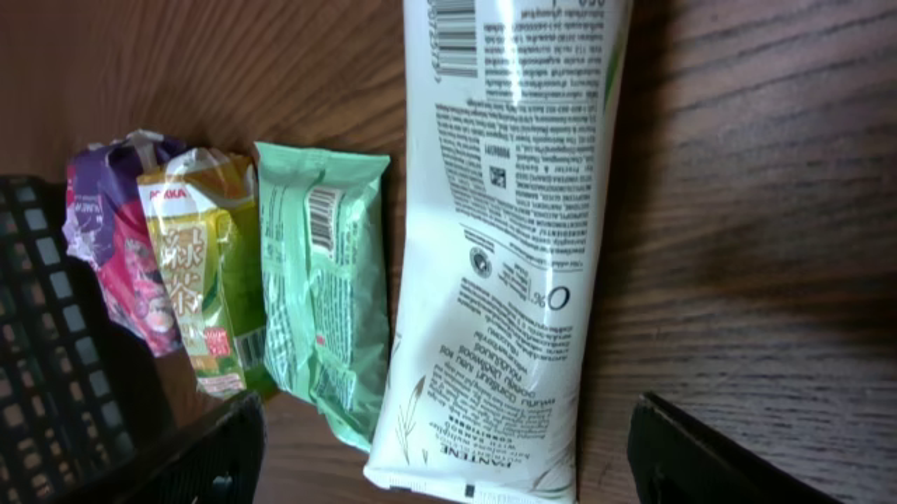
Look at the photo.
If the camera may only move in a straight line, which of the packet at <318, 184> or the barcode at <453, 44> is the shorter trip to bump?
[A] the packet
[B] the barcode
B
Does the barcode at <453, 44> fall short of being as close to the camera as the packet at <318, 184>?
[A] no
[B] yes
A
